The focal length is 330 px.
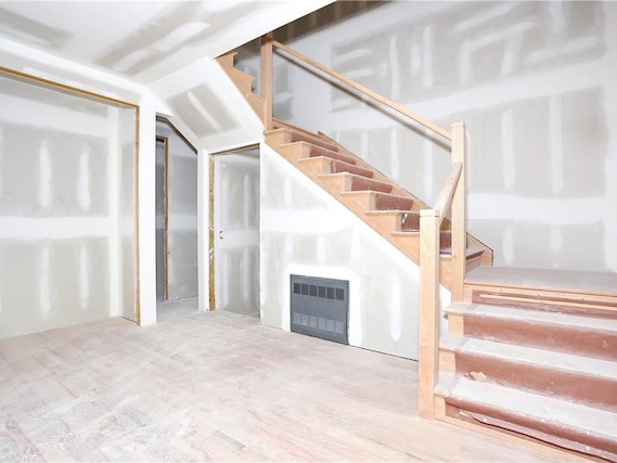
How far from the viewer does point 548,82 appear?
289 cm

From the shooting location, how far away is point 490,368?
5.94 ft

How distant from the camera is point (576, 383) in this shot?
1.60 m

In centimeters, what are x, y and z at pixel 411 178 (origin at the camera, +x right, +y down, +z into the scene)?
(114, -58, 364)

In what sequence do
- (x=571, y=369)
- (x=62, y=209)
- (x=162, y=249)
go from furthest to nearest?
1. (x=162, y=249)
2. (x=62, y=209)
3. (x=571, y=369)

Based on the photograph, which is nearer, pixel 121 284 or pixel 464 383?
pixel 464 383

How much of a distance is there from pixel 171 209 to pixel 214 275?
1440 millimetres

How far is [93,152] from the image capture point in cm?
379

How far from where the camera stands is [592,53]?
2717 mm

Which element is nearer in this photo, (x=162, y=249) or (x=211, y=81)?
(x=211, y=81)

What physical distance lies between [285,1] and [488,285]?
2.32m

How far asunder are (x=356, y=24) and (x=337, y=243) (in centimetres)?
282

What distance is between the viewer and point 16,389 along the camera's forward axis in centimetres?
220

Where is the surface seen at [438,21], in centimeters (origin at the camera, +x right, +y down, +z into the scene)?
(134, -217, 341)

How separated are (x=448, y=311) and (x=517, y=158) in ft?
6.08

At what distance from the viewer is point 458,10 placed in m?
3.30

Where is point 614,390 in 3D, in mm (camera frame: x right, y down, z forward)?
(1425, 743, 1520)

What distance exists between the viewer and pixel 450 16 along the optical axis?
334 cm

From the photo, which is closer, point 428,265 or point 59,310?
point 428,265

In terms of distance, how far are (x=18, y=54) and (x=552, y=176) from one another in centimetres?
458

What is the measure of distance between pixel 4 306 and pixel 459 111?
4781 millimetres

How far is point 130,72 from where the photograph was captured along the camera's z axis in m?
3.25

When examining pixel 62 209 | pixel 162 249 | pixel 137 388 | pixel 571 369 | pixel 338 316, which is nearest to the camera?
pixel 571 369
